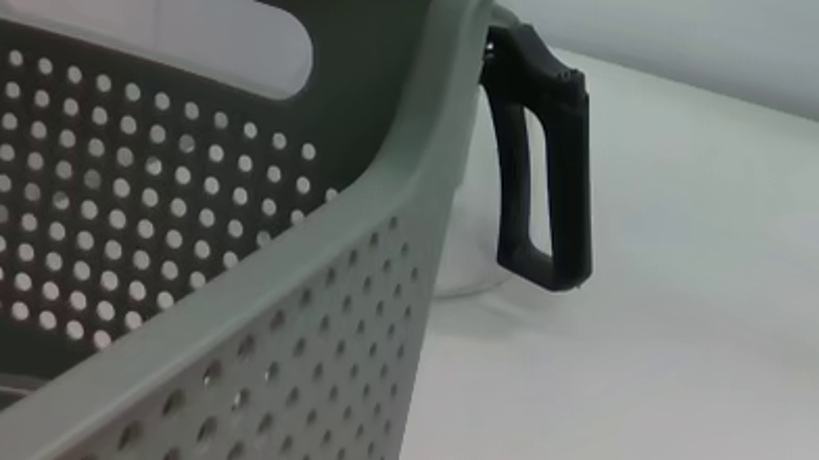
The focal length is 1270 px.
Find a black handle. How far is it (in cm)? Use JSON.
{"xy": [525, 78], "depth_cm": 50.2}
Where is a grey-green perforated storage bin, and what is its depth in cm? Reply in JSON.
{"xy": [186, 247], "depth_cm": 37.5}
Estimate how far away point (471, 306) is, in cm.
53.7
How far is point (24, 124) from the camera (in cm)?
38.4
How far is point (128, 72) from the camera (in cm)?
37.3
